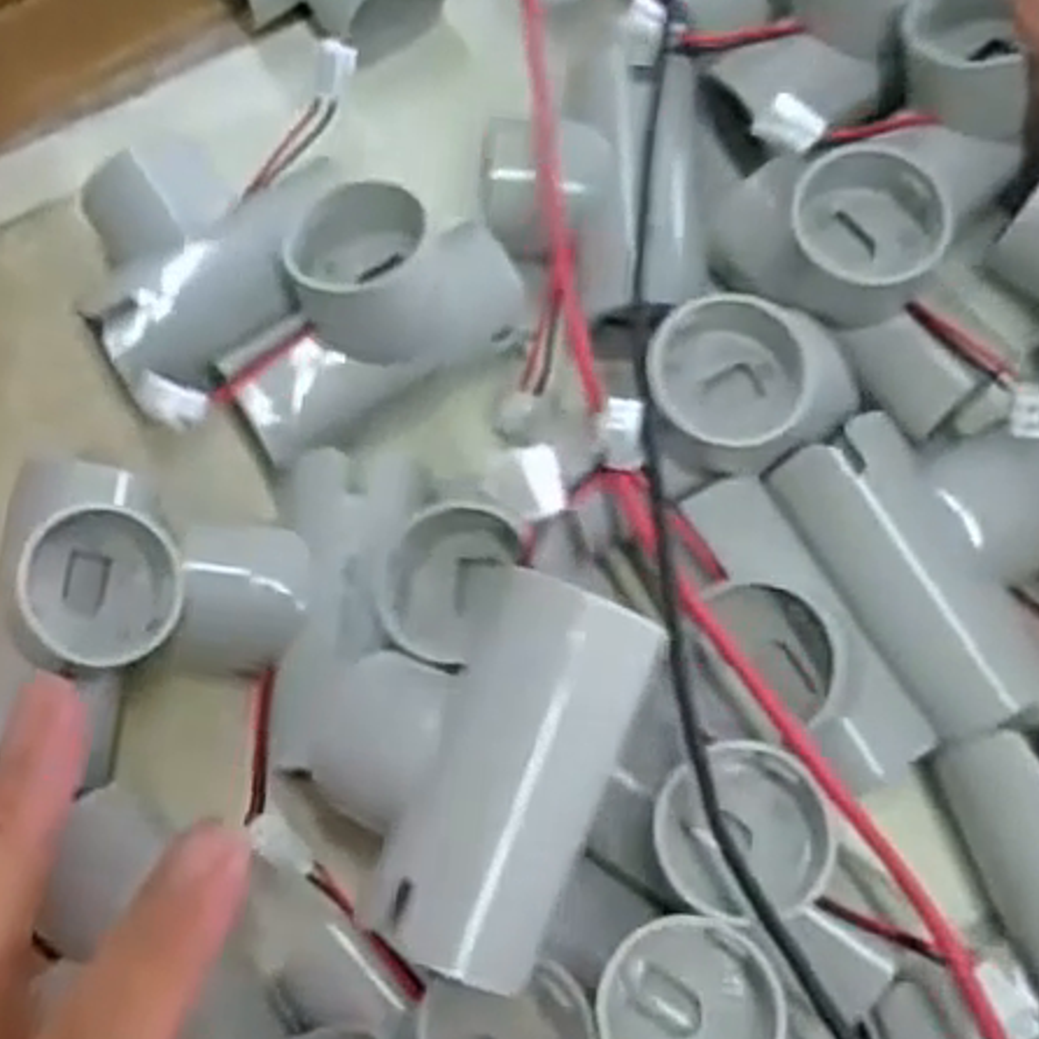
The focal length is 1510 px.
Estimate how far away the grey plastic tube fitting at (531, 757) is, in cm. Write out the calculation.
Edges: (581, 587), (442, 979)
Physical size ~ 8.3 cm
Size in the image = sqrt((581 - 442)**2 + (979 - 587)**2) = 416 px
Distance = focal length * physical size / size in the image = 1510 * 8.3 / 416 = 30.1 cm
